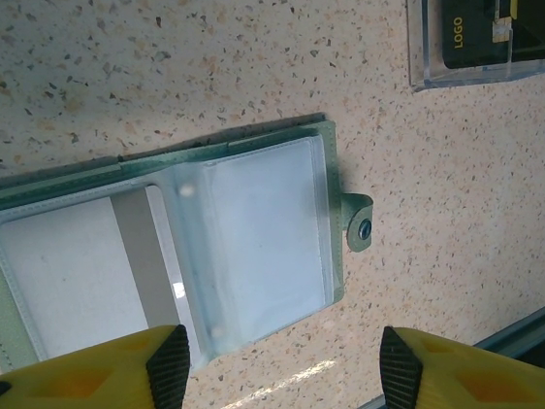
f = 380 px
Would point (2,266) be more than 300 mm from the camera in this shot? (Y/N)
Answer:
N
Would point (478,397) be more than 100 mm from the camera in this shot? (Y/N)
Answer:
N
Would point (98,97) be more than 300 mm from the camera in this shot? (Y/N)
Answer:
N
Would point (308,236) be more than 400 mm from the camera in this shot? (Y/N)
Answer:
N
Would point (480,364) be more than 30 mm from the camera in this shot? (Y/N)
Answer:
Y
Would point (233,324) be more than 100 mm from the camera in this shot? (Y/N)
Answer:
Y
